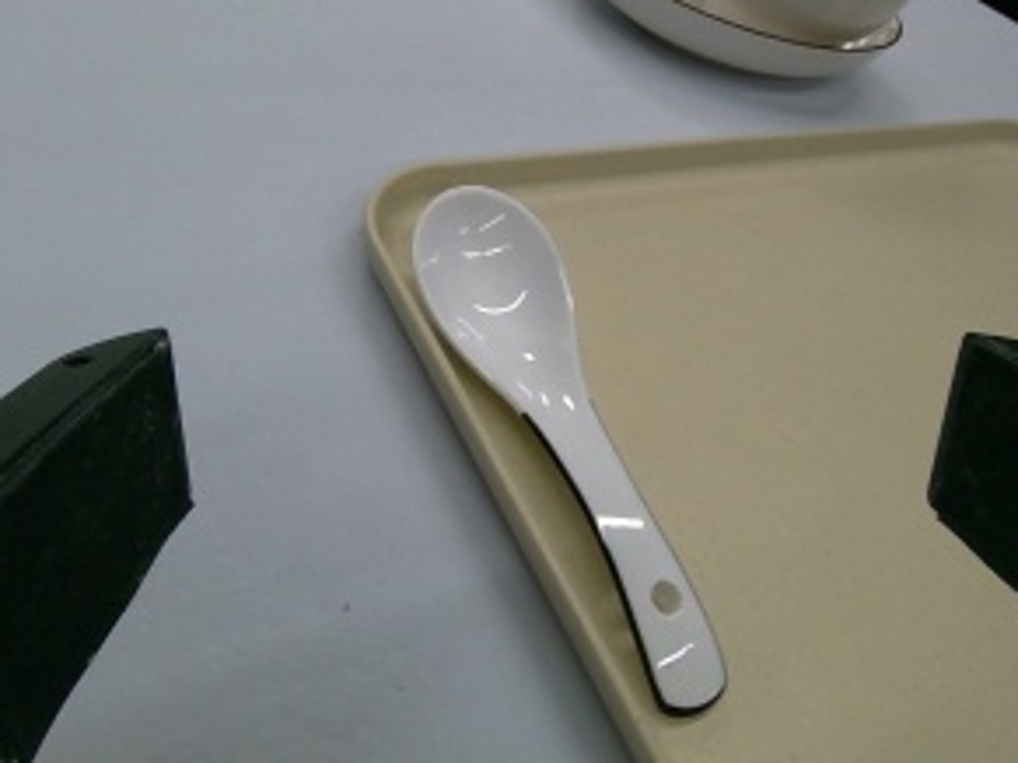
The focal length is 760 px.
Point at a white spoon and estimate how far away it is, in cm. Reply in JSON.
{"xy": [561, 411], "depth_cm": 18.5}
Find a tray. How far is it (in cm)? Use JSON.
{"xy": [872, 358], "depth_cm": 23.8}
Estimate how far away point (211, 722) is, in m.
0.131
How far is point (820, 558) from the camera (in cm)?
18.2
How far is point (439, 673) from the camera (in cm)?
14.5
